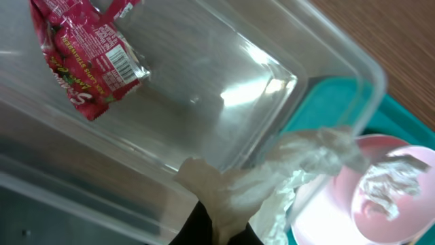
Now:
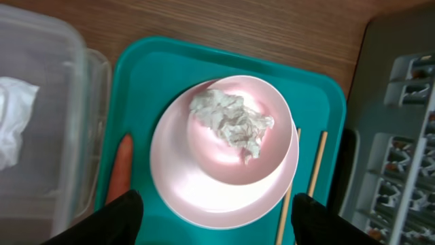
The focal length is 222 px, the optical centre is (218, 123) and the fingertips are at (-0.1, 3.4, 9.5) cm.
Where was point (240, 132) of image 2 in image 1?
[380, 188]
